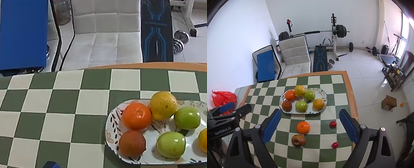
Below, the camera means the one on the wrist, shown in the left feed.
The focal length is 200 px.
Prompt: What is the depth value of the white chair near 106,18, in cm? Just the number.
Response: 111.2

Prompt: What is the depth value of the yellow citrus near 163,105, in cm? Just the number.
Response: 39.2

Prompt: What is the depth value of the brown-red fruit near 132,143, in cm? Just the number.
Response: 35.9

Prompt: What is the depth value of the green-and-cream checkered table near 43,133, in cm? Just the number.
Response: 45.8

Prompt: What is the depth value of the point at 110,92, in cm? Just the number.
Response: 51.4

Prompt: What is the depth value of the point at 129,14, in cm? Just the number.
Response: 107.0

